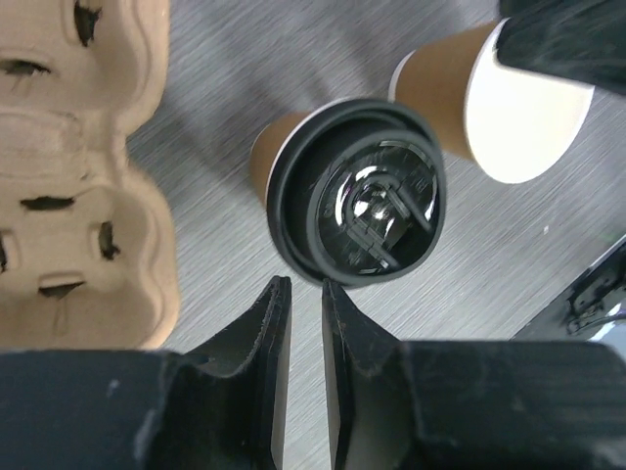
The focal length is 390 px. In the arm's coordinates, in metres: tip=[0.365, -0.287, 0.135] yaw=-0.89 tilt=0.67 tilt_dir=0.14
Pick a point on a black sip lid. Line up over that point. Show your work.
Black sip lid: at (357, 190)
Spot straight below the gripper: (290, 267)
Offset right in the picture: about 0.026 m
Offset up in the picture: about 0.033 m
Picture right, in the arm's axes = (cos(yaw), sin(yaw)) = (cos(-0.89), sin(-0.89)) = (0.629, -0.777)
Picture up, in the arm's axes = (-sin(yaw), cos(yaw)) = (0.777, 0.629)
Move = offset right * picture right + offset up * picture up = 0.026 * (0.629, -0.777) + 0.033 * (0.777, 0.629) = (0.042, 0.001) m
Target = tip + move = (0.365, -0.287) + (0.042, 0.001) = (0.407, -0.286) m
Length of the move = sqrt(0.042^2 + 0.001^2) = 0.042 m
Lined up already (within 0.02 m)? 0.042 >= 0.02, so no
